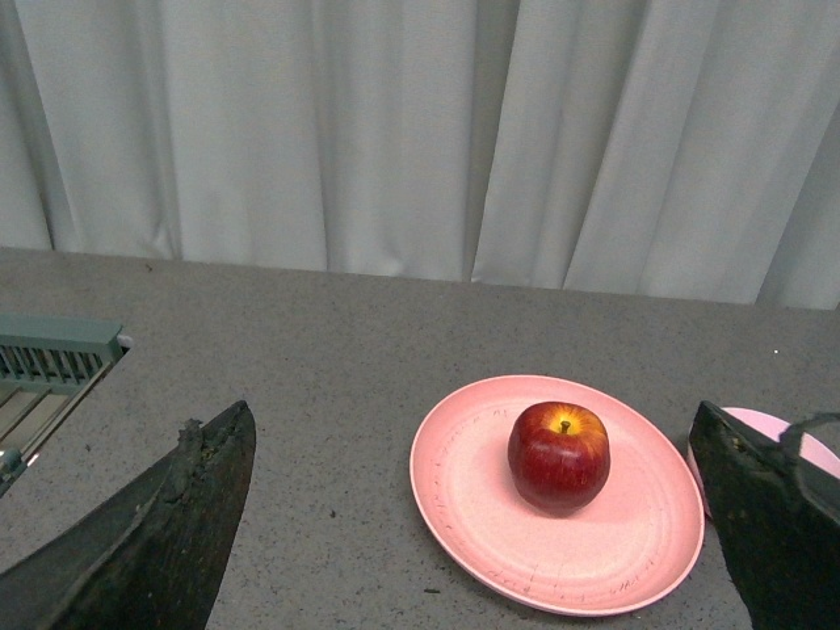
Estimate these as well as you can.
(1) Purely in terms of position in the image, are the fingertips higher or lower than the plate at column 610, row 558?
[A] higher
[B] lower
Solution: [A]
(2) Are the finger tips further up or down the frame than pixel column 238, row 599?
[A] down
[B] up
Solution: [B]
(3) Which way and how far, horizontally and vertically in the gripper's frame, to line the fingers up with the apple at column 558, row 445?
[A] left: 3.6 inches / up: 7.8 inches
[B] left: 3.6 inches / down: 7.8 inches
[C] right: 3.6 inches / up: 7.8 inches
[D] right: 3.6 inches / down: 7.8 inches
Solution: [D]
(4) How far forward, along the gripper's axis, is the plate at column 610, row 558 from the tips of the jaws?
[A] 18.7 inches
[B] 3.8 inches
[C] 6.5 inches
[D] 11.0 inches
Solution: [C]
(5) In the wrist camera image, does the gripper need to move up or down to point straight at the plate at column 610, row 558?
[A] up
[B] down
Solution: [B]
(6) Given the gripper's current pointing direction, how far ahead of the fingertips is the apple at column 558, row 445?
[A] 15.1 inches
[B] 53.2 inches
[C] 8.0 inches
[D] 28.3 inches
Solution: [C]
